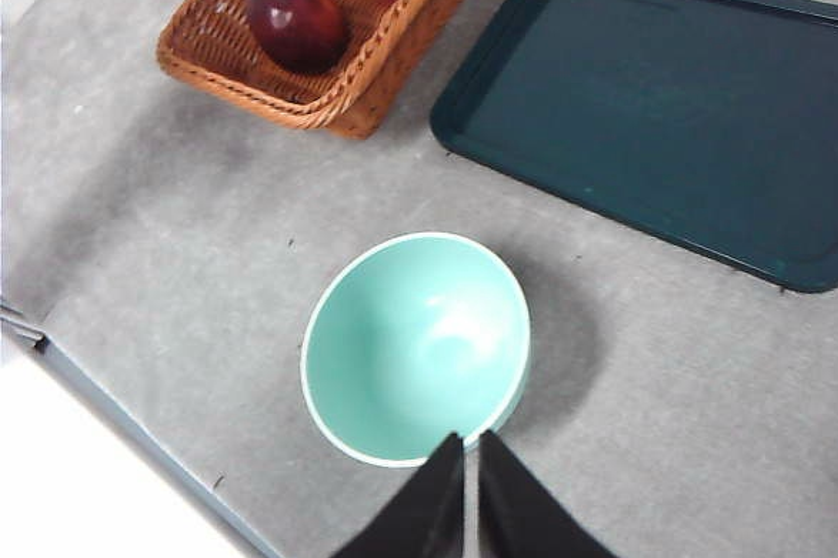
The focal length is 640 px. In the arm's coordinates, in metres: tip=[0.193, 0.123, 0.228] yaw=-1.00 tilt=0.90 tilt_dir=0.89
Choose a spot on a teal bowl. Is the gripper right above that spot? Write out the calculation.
Teal bowl: at (417, 343)
Where the gripper would land: (632, 556)
Gap right in the picture ~ -0.108 m
Gap up in the picture ~ 0.115 m
Picture right, in the arm's axes = (cos(yaw), sin(yaw)) = (cos(-1.00), sin(-1.00)) = (0.540, -0.841)
Picture up, in the arm's axes = (-sin(yaw), cos(yaw)) = (0.841, 0.540)
Move = gap right * picture right + gap up * picture up = -0.108 * (0.540, -0.841) + 0.115 * (0.841, 0.540) = (0.038, 0.153) m
Target = tip + move = (0.193, 0.123) + (0.038, 0.153) = (0.231, 0.276) m
Length of the move = sqrt(0.038**2 + 0.153**2) = 0.158 m
Lined up (within 0.02 m)? 0.158 >= 0.02, so no
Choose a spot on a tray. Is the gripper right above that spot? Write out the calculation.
Tray: at (728, 120)
Where the gripper would land: (632, 556)
Gap right in the picture ~ 0.077 m
Gap up in the picture ~ 0.222 m
Picture right, in the arm's axes = (cos(yaw), sin(yaw)) = (cos(-1.00), sin(-1.00)) = (0.540, -0.841)
Picture up, in the arm's axes = (-sin(yaw), cos(yaw)) = (0.841, 0.540)
Move = gap right * picture right + gap up * picture up = 0.077 * (0.540, -0.841) + 0.222 * (0.841, 0.540) = (0.228, 0.055) m
Target = tip + move = (0.193, 0.123) + (0.228, 0.055) = (0.421, 0.178) m
Length of the move = sqrt(0.228**2 + 0.055**2) = 0.235 m
Lined up (within 0.02 m)? 0.235 >= 0.02, so no
